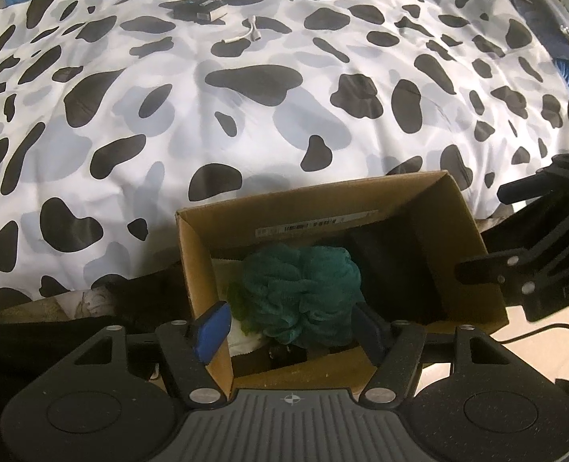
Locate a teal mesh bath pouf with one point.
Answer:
(300, 293)

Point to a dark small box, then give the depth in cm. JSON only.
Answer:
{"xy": [199, 8], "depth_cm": 33.7}

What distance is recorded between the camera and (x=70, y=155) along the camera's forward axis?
0.232 metres

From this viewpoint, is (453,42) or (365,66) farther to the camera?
(453,42)

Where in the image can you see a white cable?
(233, 39)

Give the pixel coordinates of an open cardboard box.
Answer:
[473, 253]

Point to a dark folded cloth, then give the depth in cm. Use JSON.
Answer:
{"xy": [390, 269], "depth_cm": 31.6}

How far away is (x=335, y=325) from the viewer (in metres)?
0.262

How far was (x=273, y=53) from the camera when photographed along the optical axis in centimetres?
32.8

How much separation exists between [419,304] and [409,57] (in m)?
0.345

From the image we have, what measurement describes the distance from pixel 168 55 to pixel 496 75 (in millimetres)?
559

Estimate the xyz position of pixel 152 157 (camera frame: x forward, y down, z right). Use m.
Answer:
(0.252, -0.069, -0.123)

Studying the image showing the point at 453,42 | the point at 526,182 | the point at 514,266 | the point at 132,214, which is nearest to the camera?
the point at 514,266

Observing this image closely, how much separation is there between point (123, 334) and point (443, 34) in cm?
68.5

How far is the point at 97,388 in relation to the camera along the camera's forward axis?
5.5 cm

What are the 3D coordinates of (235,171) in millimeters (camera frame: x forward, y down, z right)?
(266, -55, -45)

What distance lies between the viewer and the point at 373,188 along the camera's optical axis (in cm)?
25.8

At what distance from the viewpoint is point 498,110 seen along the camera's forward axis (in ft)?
1.199

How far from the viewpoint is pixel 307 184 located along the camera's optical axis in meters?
0.283

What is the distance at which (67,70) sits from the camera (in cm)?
27.7

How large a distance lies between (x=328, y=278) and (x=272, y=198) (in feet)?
0.283

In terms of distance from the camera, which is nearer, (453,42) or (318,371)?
(318,371)

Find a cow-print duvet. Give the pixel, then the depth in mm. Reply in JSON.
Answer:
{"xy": [254, 106], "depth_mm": 284}
